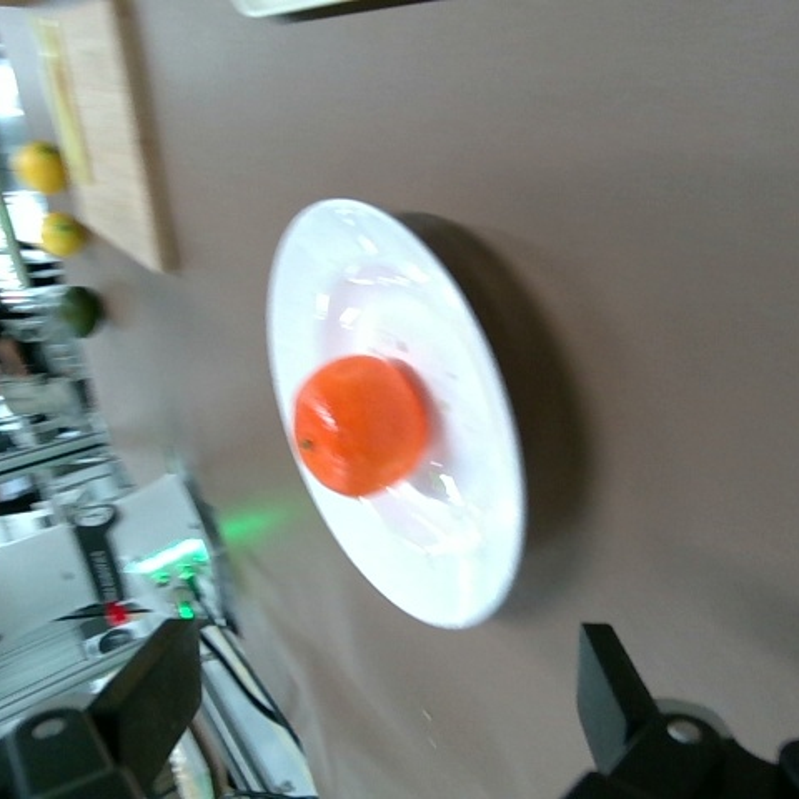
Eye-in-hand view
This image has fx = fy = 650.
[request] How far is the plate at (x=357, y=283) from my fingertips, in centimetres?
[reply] 21.1 centimetres
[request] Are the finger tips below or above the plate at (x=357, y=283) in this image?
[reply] Below
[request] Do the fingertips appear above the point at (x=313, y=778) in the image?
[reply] Yes
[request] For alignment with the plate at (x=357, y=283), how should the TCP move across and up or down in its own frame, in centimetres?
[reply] Left: 2.9 centimetres; up: 10.1 centimetres
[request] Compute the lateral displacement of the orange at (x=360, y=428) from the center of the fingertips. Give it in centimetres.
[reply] Left: 2.4 centimetres
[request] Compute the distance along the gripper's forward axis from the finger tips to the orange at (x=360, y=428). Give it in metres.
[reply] 0.147 metres
